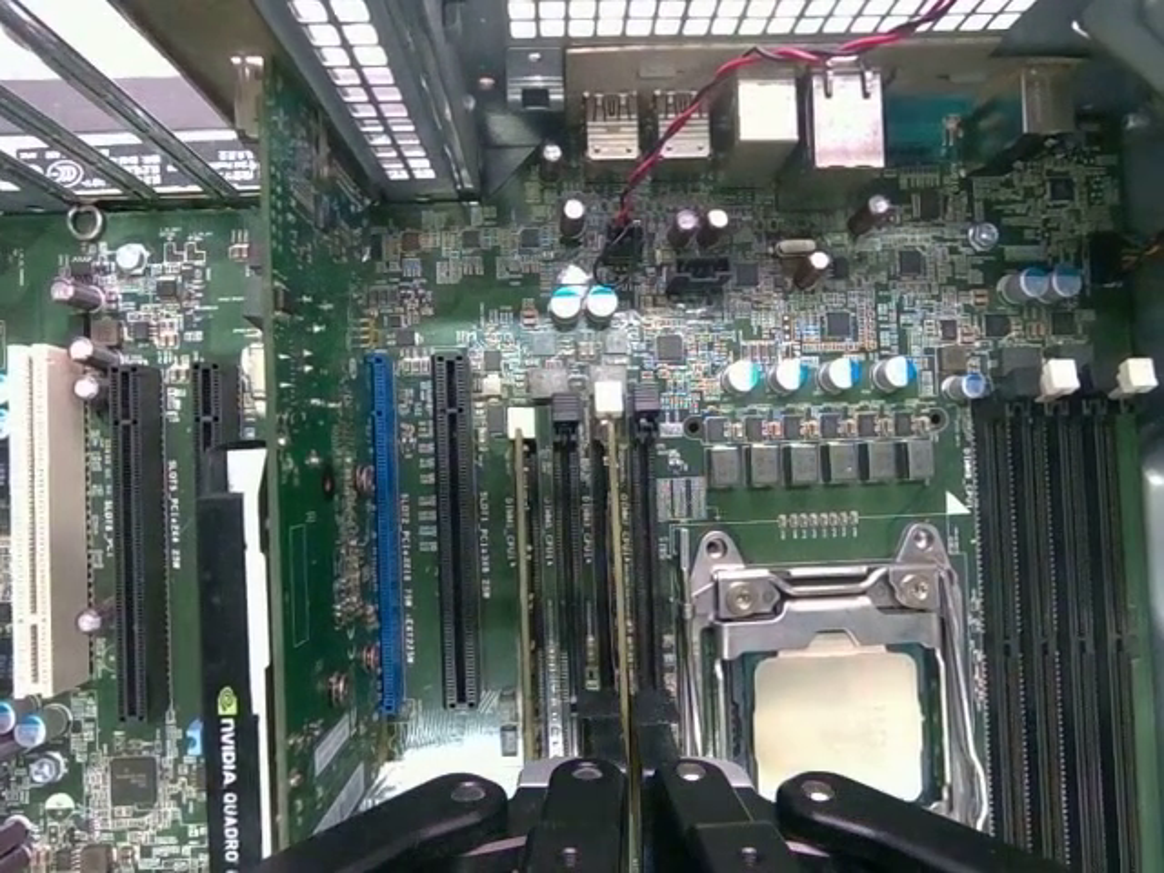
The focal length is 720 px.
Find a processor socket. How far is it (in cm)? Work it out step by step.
Position in the image: (837, 712)
Opposite edges: (680, 682), (969, 675)
Size in pixels = sqrt((969 - 680)^2 + (682 - 675)^2) = 289 px
Physical size ≈ 7.7 cm
Depth = focal length * physical size / size in pixels = 720 * 7.7 / 289 = 19.2 cm
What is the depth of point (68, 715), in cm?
18.4
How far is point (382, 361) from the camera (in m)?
0.183
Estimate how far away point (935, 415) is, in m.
0.194
